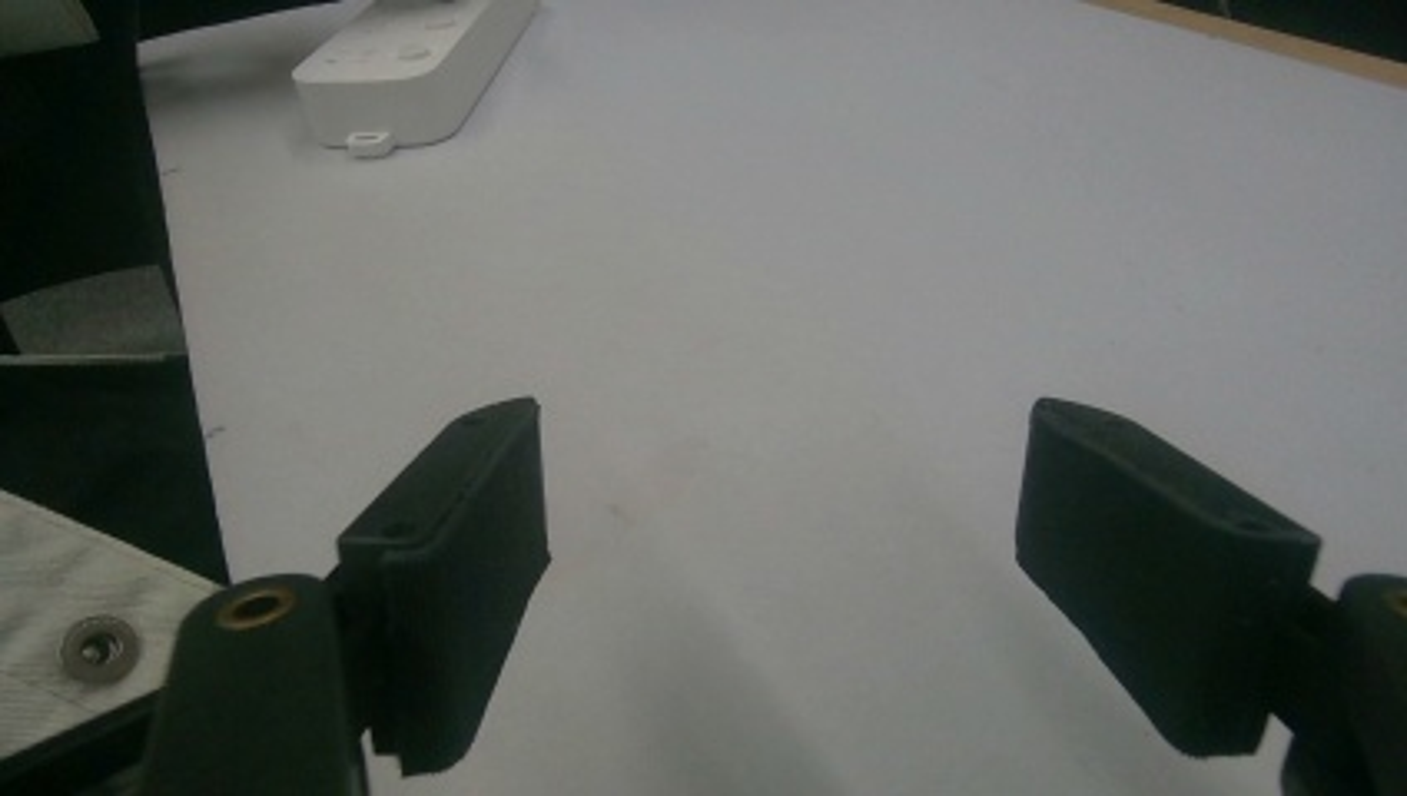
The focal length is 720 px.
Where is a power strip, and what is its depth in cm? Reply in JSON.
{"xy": [393, 81], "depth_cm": 31.5}
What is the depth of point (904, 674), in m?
0.150
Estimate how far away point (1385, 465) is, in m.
0.185
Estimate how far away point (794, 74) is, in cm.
38.4
